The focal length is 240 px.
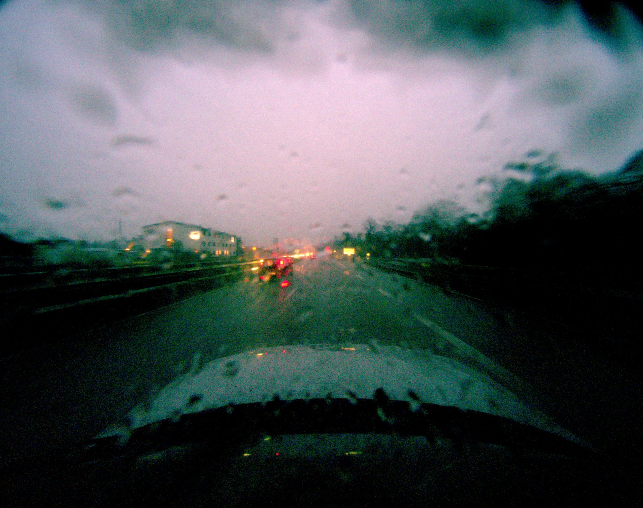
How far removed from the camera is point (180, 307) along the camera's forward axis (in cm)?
703

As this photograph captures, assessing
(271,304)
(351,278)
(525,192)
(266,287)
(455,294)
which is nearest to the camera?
(271,304)

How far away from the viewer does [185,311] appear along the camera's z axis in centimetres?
670

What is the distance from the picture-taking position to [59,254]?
32452 millimetres

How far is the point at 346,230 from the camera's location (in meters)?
66.9

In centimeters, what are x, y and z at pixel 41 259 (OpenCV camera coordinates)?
(-2936, 68, 2485)

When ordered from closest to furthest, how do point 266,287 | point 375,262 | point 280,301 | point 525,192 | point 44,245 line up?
point 280,301, point 266,287, point 525,192, point 44,245, point 375,262

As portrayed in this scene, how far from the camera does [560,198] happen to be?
17.8 m

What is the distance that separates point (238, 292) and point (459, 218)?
36.0 meters

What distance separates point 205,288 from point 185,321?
5.97 meters

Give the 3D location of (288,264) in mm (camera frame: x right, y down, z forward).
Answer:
(-2029, 620, 12856)

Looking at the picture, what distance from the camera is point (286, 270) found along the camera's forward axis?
12.8 meters

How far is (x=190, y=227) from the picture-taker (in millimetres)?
67982

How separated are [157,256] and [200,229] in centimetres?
2572

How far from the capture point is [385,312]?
6.25 metres

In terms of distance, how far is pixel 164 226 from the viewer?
222 feet

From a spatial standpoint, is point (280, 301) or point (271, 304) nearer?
point (271, 304)

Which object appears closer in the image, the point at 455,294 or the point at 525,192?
the point at 455,294

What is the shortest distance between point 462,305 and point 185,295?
10069 mm

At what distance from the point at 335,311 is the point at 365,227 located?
61110 millimetres

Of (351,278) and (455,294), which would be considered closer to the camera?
(455,294)

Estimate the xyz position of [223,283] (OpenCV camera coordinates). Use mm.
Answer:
(-5600, 1668, 13137)

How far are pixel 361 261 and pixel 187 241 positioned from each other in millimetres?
49156
